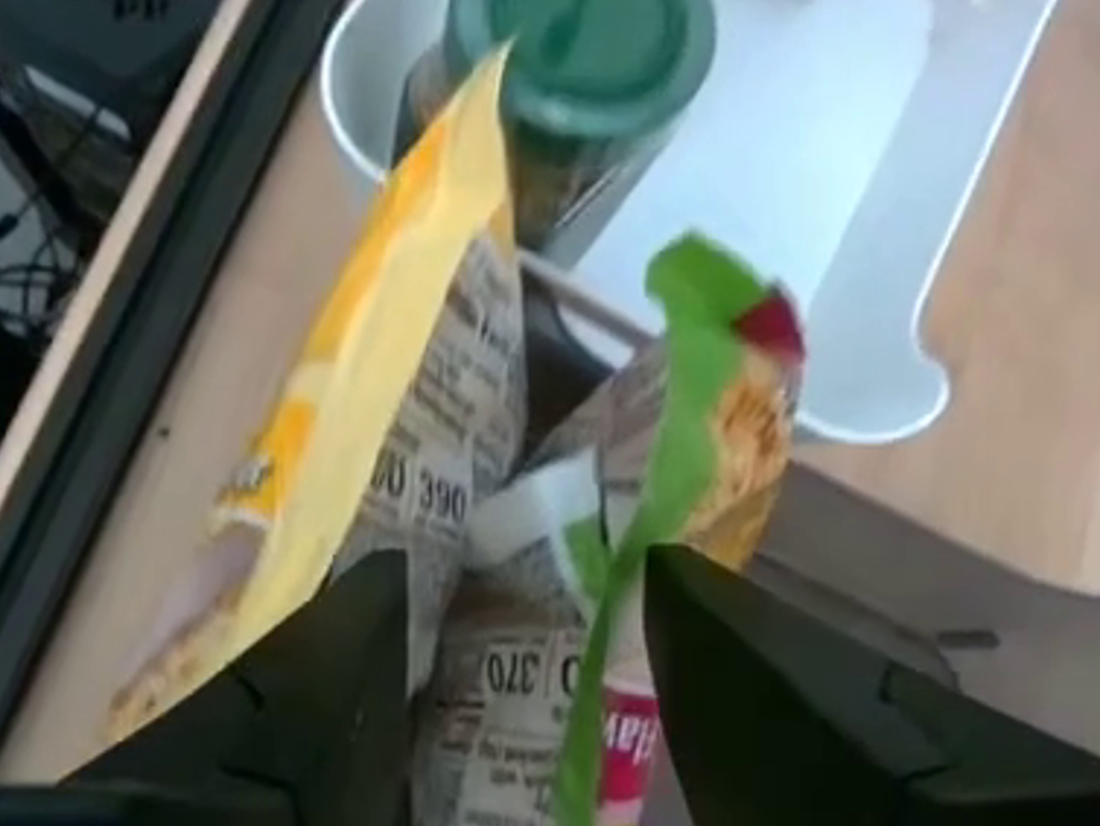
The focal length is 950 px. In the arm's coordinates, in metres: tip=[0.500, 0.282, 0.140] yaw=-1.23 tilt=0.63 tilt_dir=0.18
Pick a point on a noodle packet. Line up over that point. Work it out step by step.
Noodle packet: pixel (389, 442)
Where the gripper would land: (505, 585)
Error right in the picture ≈ -0.016 m
Error up in the picture ≈ 0.015 m
Picture right, in the arm's axes = (cos(yaw), sin(yaw)) = (cos(-1.23), sin(-1.23)) = (0.334, -0.942)
Picture up, in the arm's axes = (-sin(yaw), cos(yaw)) = (0.942, 0.334)
Move = error right × picture right + error up × picture up = -0.016 × (0.334, -0.942) + 0.015 × (0.942, 0.334) = (0.009, 0.020) m
Goal = tip + move = (0.500, 0.282) + (0.009, 0.020) = (0.509, 0.302) m
Length of the move = √(0.009² + 0.020²) = 0.022 m
Lined up to begin with (within 0.02 m)? 0.022 ≥ 0.02, so no
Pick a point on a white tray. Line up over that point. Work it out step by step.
White tray: pixel (818, 167)
Where the gripper would land: (505, 585)
Error right in the picture ≈ 0.116 m
Error up in the picture ≈ 0.132 m
Picture right, in the arm's axes = (cos(yaw), sin(yaw)) = (cos(-1.23), sin(-1.23)) = (0.334, -0.942)
Picture up, in the arm's axes = (-sin(yaw), cos(yaw)) = (0.942, 0.334)
Move = error right × picture right + error up × picture up = 0.116 × (0.334, -0.942) + 0.132 × (0.942, 0.334) = (0.163, -0.065) m
Goal = tip + move = (0.500, 0.282) + (0.163, -0.065) = (0.663, 0.217) m
Length of the move = √(0.163² + (-0.065)²) = 0.175 m
Lined up to begin with (within 0.02 m)? 0.175 ≥ 0.02, so no
